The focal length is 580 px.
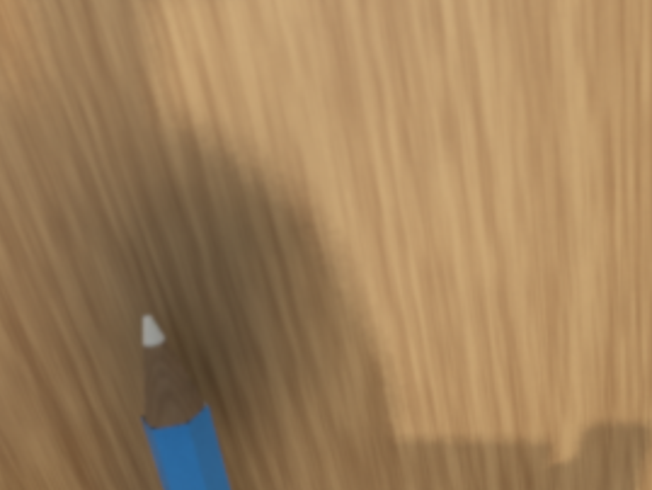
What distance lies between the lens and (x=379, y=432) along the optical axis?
0.10m

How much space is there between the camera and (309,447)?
0.10 meters

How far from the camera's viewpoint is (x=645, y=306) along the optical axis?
0.10m

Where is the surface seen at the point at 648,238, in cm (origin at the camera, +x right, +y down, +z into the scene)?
(4.7, 0.0, 9.2)

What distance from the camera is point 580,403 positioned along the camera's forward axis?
0.322ft

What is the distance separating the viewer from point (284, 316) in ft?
0.29

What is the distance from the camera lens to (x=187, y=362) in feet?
0.29

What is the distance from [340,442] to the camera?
95 mm

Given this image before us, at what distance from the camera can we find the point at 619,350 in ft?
0.32

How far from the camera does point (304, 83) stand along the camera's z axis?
0.08 meters
